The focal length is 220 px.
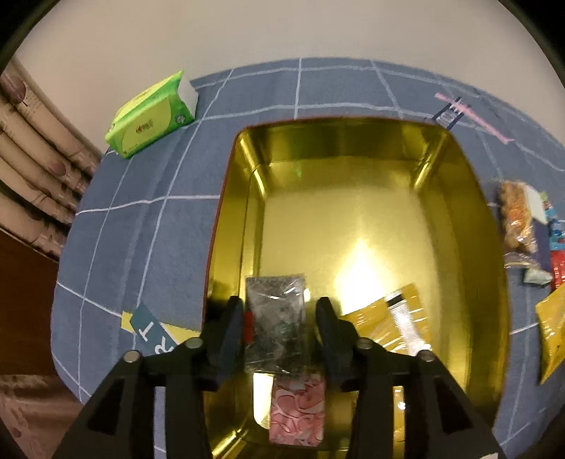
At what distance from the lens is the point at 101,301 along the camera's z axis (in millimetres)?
176

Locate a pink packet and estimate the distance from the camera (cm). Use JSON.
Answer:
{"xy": [298, 411], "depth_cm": 9.5}

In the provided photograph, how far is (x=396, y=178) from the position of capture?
16.1 centimetres

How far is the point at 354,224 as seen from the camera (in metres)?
0.154

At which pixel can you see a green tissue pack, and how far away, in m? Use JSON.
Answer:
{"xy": [152, 116], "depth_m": 0.216}

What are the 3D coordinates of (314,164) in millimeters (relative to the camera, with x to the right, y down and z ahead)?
(31, -69, 179)

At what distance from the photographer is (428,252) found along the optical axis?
0.443 feet

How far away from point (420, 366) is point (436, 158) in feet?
0.568

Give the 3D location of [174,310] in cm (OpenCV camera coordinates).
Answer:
(-8.5, 5.4, 15.6)

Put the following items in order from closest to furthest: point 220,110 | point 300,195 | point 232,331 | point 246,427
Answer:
point 232,331, point 246,427, point 300,195, point 220,110

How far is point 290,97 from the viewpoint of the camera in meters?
0.229

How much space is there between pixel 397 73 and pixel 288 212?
307mm

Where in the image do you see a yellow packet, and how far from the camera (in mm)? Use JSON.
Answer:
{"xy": [388, 325], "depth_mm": 114}

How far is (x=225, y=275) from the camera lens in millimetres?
125

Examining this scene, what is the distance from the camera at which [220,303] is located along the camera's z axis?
0.117m

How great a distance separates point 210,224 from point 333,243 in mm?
102

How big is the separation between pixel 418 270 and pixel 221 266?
0.441 ft

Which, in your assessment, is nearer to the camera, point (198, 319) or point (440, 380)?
point (440, 380)

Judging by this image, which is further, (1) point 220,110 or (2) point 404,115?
(1) point 220,110

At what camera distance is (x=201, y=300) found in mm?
156

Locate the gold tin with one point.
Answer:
[473,197]
